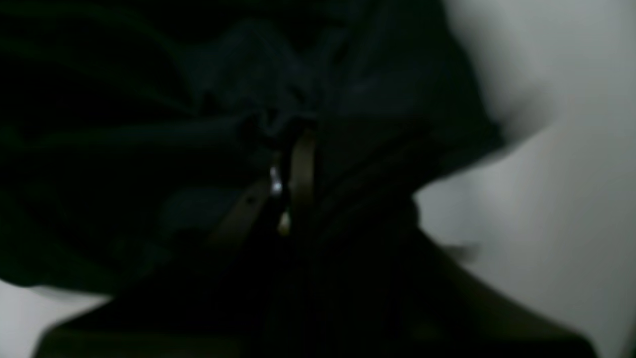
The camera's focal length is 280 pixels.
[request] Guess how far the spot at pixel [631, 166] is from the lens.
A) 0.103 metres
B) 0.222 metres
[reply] B
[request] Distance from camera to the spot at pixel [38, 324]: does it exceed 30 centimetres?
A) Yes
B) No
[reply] B
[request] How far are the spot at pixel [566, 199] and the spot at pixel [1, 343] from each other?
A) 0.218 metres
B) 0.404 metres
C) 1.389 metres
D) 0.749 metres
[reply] B
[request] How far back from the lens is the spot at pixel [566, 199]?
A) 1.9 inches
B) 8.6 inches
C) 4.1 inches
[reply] B
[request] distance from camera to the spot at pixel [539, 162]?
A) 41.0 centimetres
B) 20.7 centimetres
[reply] B
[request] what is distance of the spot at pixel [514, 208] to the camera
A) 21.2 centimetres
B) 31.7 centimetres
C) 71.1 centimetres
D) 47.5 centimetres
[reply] A
